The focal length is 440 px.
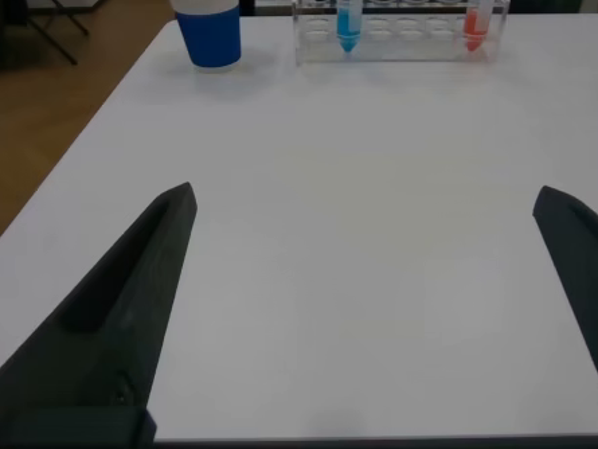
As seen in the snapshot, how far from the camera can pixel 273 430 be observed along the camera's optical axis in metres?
0.218

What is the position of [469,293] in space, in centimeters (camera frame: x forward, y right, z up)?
(26.6, 10.8, -4.3)

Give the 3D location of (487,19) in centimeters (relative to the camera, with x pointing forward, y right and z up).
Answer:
(46.8, 21.2, 23.1)

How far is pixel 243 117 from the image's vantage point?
0.430 metres

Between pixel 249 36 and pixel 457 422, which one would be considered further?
pixel 249 36

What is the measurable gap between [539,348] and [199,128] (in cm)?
33.5

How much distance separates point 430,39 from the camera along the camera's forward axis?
0.486 m

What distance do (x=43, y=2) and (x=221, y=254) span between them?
10.558 feet

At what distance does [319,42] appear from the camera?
0.497 metres

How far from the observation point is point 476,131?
39.4cm

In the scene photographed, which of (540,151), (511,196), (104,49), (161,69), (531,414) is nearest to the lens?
(531,414)

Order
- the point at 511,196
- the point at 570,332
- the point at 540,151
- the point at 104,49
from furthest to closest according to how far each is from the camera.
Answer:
1. the point at 104,49
2. the point at 540,151
3. the point at 511,196
4. the point at 570,332

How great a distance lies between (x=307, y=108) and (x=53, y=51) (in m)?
2.483

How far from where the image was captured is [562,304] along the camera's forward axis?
256mm

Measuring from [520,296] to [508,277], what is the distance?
0.60 inches

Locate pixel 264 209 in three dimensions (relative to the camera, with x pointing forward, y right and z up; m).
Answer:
(0.334, -0.026, 0.012)

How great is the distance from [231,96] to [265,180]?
151 mm

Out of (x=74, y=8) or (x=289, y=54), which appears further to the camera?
(x=74, y=8)

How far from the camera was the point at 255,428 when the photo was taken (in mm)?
220

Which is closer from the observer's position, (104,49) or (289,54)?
(289,54)

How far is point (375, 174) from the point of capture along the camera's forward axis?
35.6 cm

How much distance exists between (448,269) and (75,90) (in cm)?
219.0

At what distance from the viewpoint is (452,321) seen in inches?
9.97
